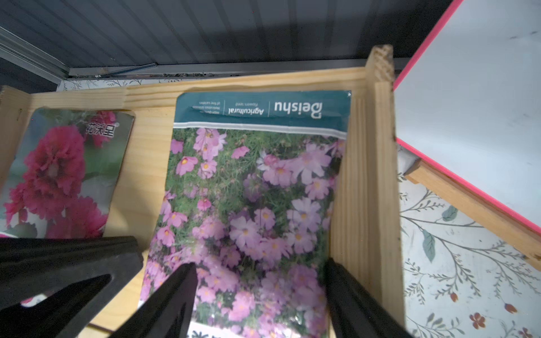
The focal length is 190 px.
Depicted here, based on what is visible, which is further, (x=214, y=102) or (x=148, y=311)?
(x=214, y=102)

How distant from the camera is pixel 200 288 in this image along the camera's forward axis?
0.333 ft

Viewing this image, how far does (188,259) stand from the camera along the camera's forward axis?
10.8 cm

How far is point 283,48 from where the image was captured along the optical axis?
0.375 m

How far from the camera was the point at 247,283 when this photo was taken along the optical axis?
0.097 metres

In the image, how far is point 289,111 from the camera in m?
0.112

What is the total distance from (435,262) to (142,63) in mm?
701

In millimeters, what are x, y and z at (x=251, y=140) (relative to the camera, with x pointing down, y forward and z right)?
(-14, 114, -6)

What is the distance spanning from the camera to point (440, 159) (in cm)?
22.8

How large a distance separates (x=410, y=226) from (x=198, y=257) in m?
0.305

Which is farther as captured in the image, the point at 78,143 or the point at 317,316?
the point at 78,143

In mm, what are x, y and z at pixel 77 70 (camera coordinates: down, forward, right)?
(-247, 528, -517)

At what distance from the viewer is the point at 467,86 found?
17.5cm

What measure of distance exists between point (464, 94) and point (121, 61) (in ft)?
2.190

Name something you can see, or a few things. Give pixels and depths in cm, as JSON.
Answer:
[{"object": "small light-wood two-tier shelf", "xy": [366, 176], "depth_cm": 9.5}, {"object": "red-flowered foil seed bag", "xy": [58, 176], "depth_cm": 15.3}, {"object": "pink-edged whiteboard", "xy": [483, 87], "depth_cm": 16.8}]

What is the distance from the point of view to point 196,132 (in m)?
0.125

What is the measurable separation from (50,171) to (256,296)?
19.1 centimetres

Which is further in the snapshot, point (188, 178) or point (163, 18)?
point (163, 18)
